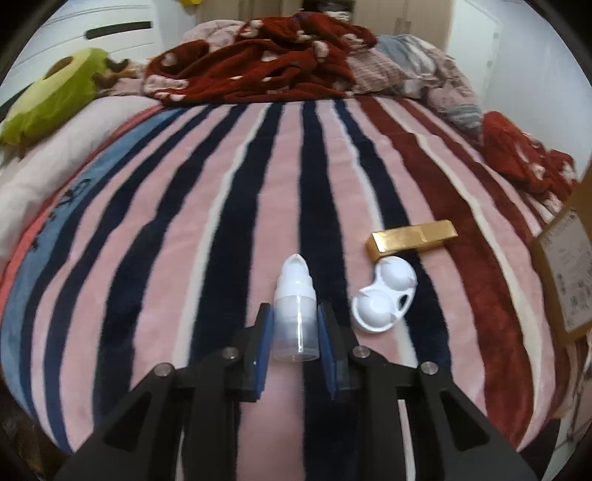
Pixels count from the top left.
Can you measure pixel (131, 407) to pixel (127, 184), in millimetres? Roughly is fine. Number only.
258
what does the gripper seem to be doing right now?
it seems to be picking up or putting down a small white bottle on the bed.
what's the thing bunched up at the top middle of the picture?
it's a reddish-brown blanket with a white pattern.
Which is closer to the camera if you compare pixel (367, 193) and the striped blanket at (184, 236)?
striped blanket at (184, 236)
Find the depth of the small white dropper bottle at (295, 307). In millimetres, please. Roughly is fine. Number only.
120
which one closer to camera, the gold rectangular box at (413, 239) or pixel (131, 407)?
pixel (131, 407)
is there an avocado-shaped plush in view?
yes, there is
